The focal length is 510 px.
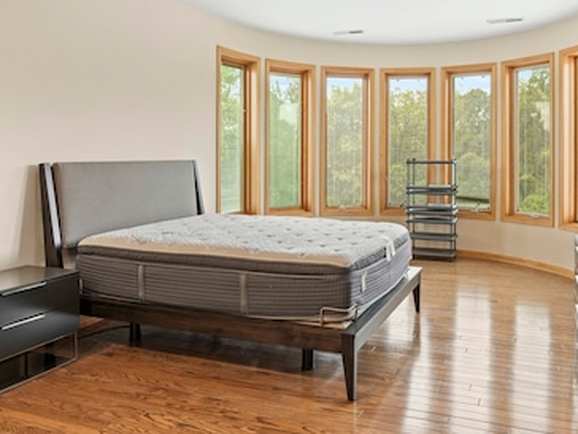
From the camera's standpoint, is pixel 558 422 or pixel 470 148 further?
pixel 470 148

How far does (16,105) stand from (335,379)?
8.83 ft

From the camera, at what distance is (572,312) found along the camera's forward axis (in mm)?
4013

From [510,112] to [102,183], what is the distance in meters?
4.52

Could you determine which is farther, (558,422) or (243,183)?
(243,183)

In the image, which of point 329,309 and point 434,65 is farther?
point 434,65

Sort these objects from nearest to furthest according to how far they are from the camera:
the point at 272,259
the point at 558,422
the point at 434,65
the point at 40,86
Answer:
the point at 558,422, the point at 272,259, the point at 40,86, the point at 434,65

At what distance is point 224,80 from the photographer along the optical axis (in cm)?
567

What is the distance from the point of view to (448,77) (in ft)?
20.5

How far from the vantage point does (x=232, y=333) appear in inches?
124

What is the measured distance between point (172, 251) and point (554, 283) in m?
3.75

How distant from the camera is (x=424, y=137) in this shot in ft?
21.3

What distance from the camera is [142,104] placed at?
455 cm

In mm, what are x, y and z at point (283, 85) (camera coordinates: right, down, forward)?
(-54, -1648, 6346)

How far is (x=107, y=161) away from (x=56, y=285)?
1257mm

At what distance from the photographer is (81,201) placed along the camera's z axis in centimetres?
389

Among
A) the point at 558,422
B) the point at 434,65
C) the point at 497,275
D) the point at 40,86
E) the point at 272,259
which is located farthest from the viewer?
the point at 434,65

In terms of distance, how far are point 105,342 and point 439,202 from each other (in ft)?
13.7

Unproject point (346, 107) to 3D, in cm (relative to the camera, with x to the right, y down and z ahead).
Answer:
(78, -145, 665)

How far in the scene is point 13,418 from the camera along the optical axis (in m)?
2.78

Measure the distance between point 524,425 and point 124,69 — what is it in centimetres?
385

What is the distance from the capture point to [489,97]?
235 inches

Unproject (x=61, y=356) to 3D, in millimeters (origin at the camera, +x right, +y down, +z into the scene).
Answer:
(-1426, 877, 3596)
